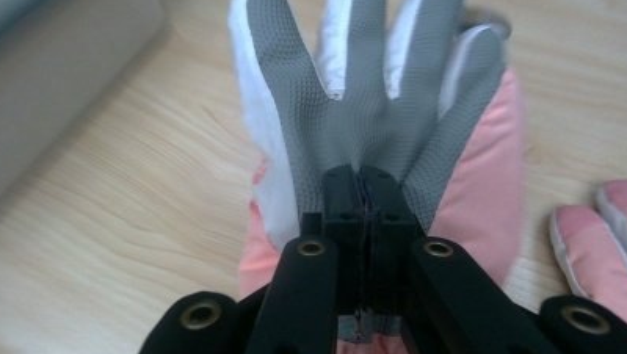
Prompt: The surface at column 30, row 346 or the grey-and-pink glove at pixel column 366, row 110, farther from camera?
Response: surface at column 30, row 346

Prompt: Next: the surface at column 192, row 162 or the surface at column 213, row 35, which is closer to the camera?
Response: surface at column 192, row 162

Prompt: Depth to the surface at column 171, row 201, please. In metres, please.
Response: 0.224

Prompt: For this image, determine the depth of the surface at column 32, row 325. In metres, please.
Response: 0.195

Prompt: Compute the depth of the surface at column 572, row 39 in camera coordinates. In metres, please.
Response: 0.257

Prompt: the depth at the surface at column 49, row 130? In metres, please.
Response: 0.240

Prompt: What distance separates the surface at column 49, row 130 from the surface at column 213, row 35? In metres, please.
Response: 0.146

